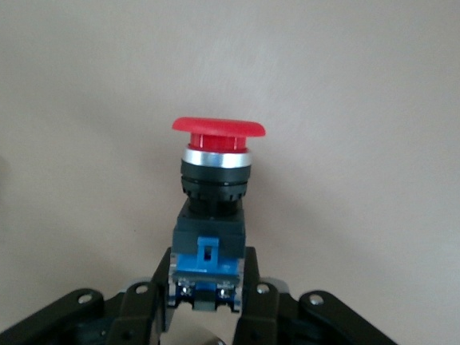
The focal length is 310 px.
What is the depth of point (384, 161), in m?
0.282
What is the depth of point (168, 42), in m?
0.278
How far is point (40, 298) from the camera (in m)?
0.311
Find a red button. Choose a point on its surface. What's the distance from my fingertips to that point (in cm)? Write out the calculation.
Where the fingertips would meet: at (212, 267), depth ≈ 16.4 cm
Red button: at (213, 135), depth ≈ 12.3 cm
Forward = object depth - fingertip depth = 12.3 - 16.4 = -4.1 cm
Right of the fingertips ≈ 0.3 cm
Down from the fingertips ≈ -6.7 cm
Distance = sqrt(forward^2 + right^2 + down^2) = sqrt((-4.1)^2 + 0.3^2 + (-6.7)^2) = 7.9 cm
